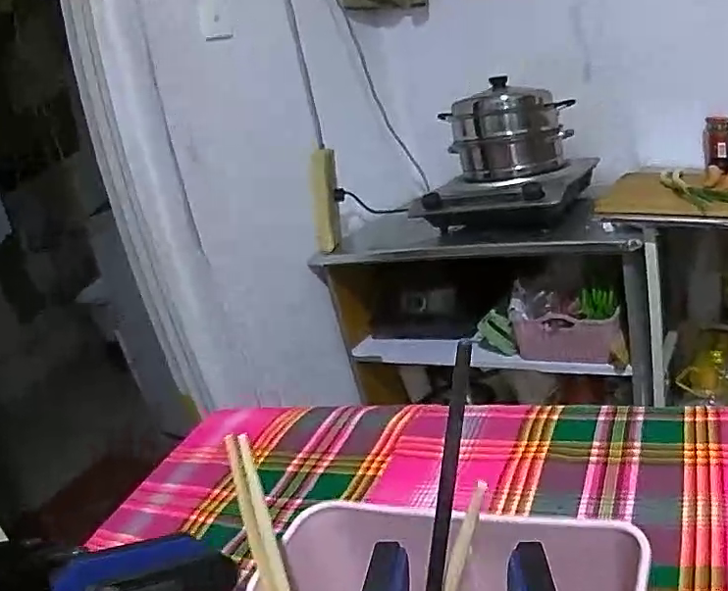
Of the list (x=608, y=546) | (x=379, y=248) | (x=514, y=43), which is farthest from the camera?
(x=514, y=43)

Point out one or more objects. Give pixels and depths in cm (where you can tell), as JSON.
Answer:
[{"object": "black chopstick", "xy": [448, 480]}, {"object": "holder", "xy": [596, 568], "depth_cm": 20.1}]

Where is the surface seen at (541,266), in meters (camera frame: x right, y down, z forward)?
(0.370, -0.068, 1.242)

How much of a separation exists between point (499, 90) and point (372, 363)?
748 millimetres

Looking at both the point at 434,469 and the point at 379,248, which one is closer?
the point at 434,469

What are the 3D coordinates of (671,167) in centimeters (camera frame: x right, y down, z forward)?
(72.7, -34.2, 131.7)

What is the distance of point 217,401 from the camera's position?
130.9 centimetres

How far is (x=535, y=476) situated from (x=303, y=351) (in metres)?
1.008

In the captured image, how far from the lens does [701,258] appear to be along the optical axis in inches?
48.13

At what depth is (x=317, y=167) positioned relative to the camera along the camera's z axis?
1.364 m

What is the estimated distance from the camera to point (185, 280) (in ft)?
3.970

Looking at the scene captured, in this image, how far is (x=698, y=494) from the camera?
367mm

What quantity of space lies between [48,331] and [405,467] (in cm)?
273.3

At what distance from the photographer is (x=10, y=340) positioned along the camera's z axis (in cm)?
255.4

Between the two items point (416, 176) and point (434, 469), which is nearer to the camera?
point (434, 469)

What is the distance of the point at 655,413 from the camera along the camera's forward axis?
1.566ft

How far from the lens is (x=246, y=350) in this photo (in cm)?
128.2

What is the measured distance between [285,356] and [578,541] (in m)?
1.191
